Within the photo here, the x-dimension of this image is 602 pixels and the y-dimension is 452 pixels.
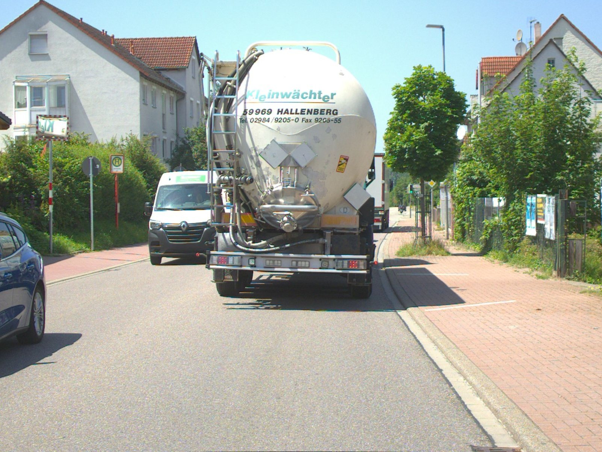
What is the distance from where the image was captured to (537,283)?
2364 cm

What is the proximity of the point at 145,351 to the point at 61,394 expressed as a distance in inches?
109

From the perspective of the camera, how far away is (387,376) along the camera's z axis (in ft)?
38.5

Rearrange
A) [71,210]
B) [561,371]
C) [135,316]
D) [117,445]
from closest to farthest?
1. [117,445]
2. [561,371]
3. [135,316]
4. [71,210]

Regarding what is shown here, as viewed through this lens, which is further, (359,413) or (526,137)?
(526,137)

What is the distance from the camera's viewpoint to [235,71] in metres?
18.8

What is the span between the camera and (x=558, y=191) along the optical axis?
29744 millimetres

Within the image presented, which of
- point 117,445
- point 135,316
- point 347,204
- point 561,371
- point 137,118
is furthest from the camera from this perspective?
point 137,118

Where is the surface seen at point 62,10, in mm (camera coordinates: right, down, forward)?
(-12991, -11637, 69976)

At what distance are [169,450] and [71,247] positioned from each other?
2821 cm

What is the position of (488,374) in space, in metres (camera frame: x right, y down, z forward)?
(1.66, 1.30, 11.44)

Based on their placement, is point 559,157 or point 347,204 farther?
point 559,157

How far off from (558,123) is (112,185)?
1742 cm

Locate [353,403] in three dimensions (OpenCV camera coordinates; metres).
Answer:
(0.41, 1.37, 10.02)

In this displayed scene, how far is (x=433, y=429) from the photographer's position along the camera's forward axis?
29.5ft

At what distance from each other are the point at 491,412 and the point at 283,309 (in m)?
9.21

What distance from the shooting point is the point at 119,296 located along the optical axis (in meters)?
21.7

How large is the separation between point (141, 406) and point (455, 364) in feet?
13.0

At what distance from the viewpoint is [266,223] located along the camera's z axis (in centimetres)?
1857

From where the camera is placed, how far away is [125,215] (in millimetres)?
45433

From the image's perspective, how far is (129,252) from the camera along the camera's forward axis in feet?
127

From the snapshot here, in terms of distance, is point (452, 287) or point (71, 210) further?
point (71, 210)

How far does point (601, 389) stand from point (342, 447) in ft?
10.0
